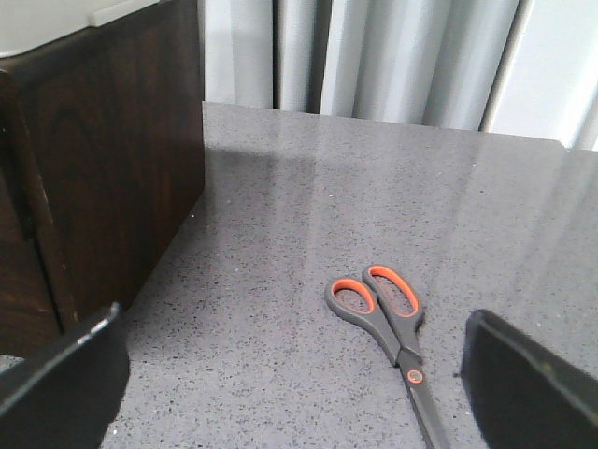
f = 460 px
sideways alignment to the scissors near (388,323): Right: 2.7 inches
the scissors near (388,323) forward separation from the jaw tips along the gripper's pointing direction: 8.2 inches
